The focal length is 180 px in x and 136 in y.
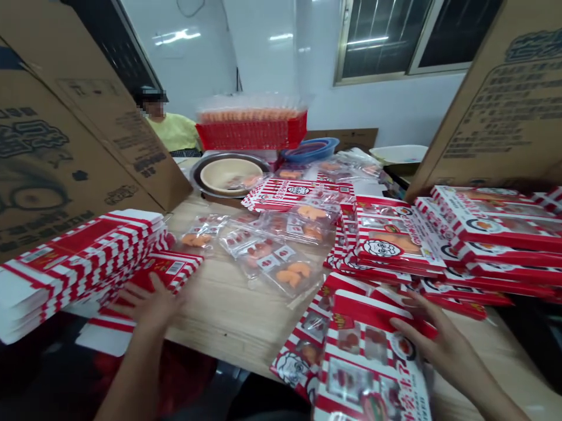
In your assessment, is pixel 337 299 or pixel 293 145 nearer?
pixel 337 299

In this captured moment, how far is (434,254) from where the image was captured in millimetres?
336

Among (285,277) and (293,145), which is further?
(293,145)

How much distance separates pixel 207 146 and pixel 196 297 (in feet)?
2.714

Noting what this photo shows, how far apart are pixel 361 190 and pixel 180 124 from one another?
1.676 meters

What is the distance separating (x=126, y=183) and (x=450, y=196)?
0.858 metres

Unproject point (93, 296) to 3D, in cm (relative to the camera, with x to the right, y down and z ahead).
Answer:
(-39.5, 24.2, 36.7)

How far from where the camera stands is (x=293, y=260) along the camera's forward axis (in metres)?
0.481

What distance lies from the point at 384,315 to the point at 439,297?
0.489 ft

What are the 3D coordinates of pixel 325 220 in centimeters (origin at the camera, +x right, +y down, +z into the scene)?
(12.7, 3.8, 54.6)

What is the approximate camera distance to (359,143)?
1969 millimetres

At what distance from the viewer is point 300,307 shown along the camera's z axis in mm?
373

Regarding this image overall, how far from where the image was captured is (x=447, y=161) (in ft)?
1.300

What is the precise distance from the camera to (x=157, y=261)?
0.454 m

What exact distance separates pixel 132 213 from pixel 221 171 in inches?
16.44

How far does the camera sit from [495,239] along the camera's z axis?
0.287m

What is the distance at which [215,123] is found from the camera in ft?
2.478

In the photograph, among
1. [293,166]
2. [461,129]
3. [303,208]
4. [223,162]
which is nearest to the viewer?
[461,129]

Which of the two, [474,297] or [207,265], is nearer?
[474,297]

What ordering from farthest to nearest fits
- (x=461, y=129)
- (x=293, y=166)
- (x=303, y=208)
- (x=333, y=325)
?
(x=293, y=166) → (x=303, y=208) → (x=461, y=129) → (x=333, y=325)

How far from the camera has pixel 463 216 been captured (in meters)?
0.320

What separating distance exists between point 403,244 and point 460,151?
0.262 m

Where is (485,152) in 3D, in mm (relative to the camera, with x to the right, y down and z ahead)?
(379, -145, 364)
